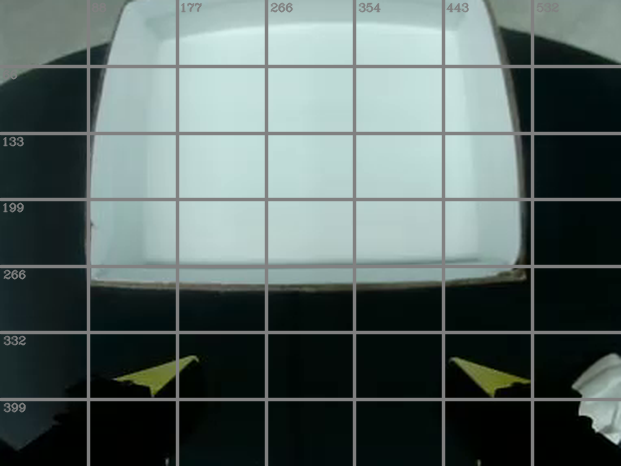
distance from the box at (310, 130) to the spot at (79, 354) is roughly 41.7 cm
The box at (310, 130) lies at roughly 35.0 cm from the camera.
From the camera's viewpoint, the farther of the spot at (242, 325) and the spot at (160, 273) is the spot at (242, 325).
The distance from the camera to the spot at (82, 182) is 36.8 cm.
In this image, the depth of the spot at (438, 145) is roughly 34.3 cm.
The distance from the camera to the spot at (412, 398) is 34.4 cm.
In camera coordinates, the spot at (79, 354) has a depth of 36.7 cm.
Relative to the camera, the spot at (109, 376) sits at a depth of 36.4 cm.
